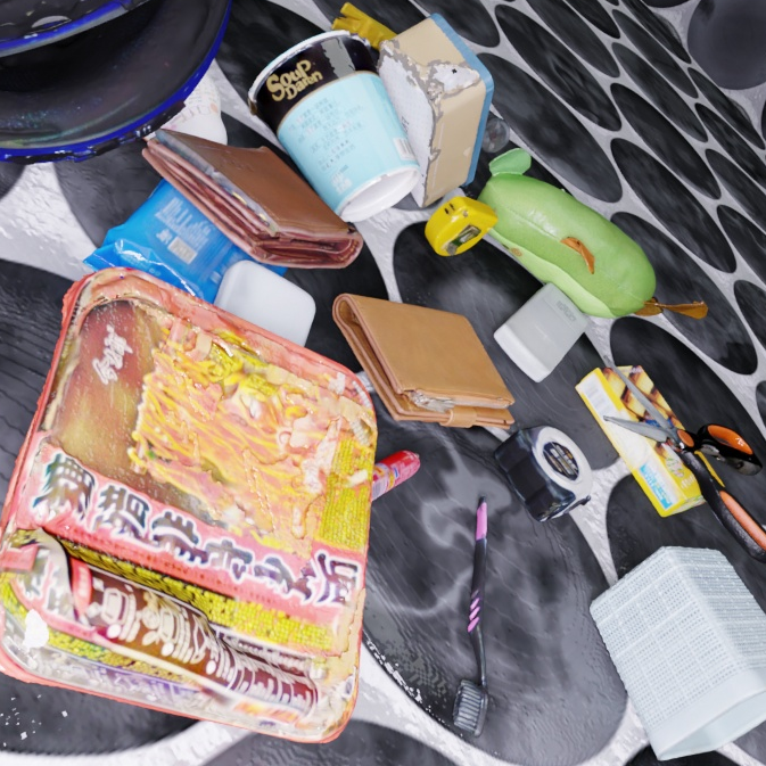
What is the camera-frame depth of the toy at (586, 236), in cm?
101.7
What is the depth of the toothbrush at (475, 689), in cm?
63.0
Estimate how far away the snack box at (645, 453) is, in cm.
93.2
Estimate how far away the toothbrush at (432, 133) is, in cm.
105.9
